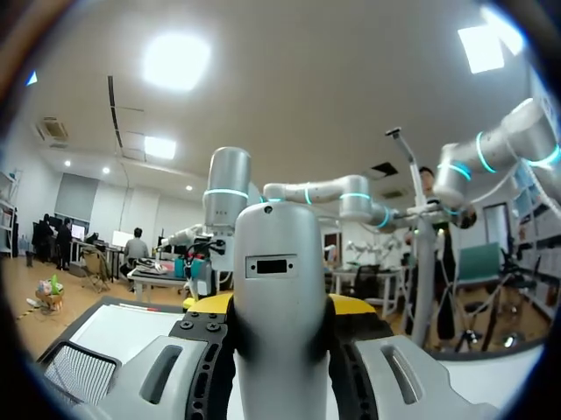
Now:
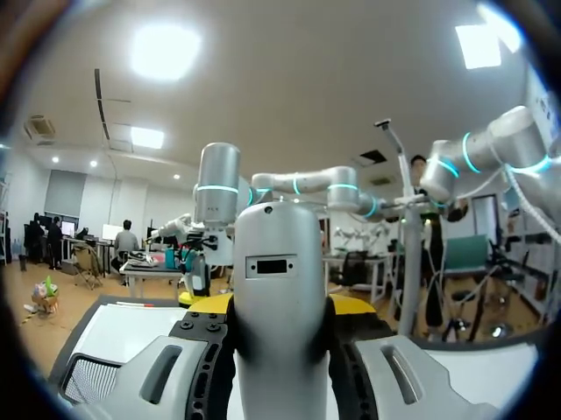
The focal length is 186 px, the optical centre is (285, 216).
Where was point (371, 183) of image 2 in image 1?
[383, 196]
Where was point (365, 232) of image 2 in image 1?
[377, 246]
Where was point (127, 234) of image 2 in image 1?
[137, 242]
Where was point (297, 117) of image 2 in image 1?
[309, 130]
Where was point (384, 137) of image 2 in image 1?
[395, 147]
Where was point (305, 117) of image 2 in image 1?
[317, 130]
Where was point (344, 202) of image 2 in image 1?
[356, 212]
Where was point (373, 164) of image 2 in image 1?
[385, 177]
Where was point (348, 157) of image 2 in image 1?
[360, 170]
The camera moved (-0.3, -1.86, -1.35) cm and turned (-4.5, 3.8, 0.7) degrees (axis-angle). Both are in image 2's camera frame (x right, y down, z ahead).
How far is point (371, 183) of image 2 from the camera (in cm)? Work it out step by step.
Match in image 1: (383, 196)
Lens distortion: too large to triangulate
Depth by eye ~ 442.0 cm
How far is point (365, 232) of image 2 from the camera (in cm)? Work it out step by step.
Match in image 1: (377, 246)
Lens distortion: too large to triangulate
Depth by eye ~ 332.5 cm
